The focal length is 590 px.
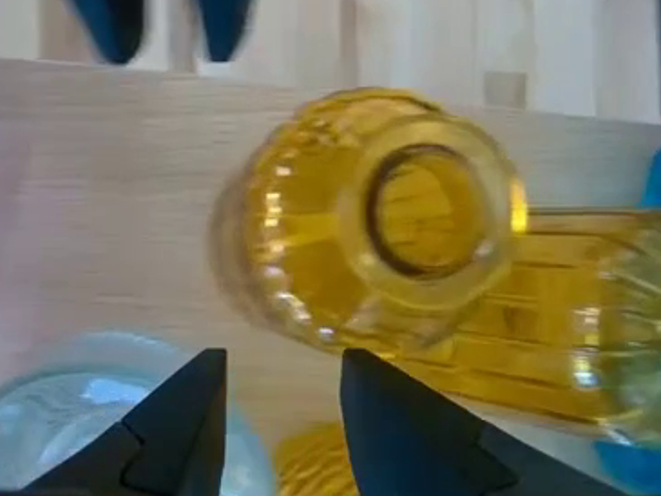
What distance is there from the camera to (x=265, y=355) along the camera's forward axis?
0.642 feet

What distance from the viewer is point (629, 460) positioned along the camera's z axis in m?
0.226

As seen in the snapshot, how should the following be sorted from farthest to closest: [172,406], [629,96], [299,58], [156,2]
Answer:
[629,96], [299,58], [156,2], [172,406]

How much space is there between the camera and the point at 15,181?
173 mm

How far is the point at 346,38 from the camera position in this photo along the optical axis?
1.207ft

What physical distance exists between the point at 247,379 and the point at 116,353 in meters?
0.044

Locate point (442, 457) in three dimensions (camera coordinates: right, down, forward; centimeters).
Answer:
(1.3, 2.4, 6.9)

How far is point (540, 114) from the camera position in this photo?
0.236 m

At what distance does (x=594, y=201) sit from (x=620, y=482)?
106 mm

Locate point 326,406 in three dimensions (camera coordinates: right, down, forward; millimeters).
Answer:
(-2, 54, 201)

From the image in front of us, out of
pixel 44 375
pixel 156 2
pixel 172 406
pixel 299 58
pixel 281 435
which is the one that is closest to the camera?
pixel 172 406

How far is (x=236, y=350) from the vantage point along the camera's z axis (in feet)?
0.633

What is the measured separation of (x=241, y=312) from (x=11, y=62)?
4.31 inches

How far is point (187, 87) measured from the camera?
19.2cm

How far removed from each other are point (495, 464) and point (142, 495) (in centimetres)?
3.8

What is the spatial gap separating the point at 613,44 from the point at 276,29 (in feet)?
0.756

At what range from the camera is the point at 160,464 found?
0.196ft

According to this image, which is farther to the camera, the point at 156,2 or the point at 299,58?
the point at 299,58

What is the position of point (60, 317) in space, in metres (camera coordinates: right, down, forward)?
(-0.086, 0.022, 0.175)

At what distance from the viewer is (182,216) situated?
7.46 inches

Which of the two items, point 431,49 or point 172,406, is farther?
point 431,49

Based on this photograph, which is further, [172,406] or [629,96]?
[629,96]

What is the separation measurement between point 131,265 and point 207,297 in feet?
0.089
